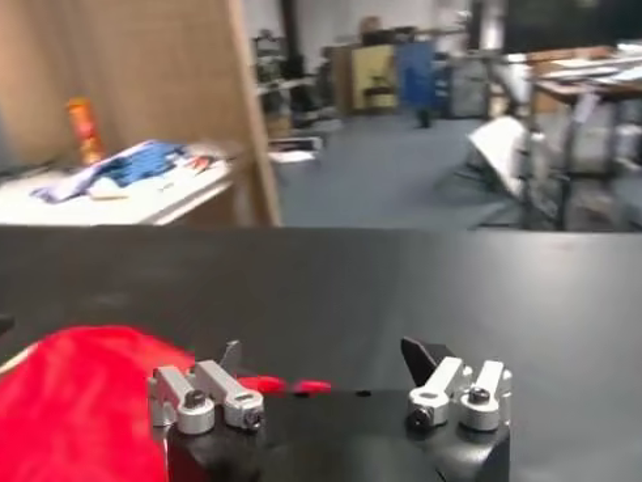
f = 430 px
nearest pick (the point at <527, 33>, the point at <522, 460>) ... the point at <522, 460>
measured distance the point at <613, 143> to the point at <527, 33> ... 1.5m
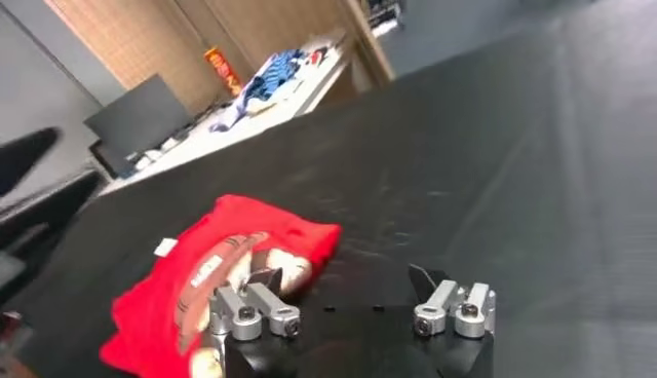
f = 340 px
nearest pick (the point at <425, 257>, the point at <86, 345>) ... the point at <425, 257>
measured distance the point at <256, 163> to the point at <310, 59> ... 0.6m
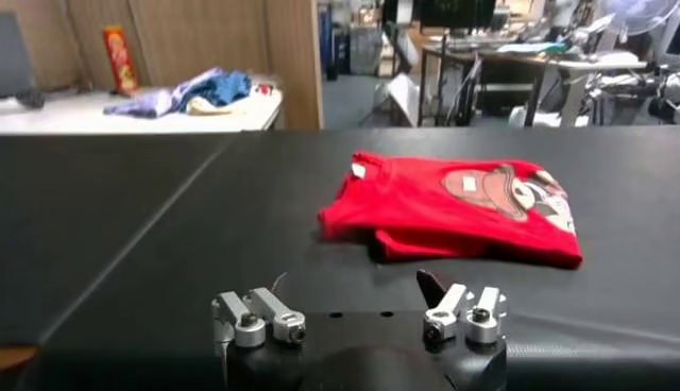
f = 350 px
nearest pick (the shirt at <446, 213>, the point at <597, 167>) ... the shirt at <446, 213>
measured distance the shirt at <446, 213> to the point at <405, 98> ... 3.2m
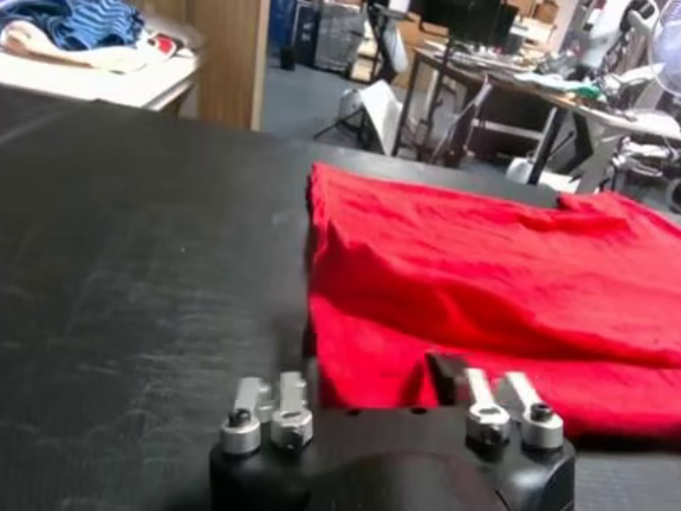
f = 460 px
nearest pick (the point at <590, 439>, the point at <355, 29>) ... the point at <590, 439>
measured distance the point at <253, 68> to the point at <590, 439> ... 0.9m
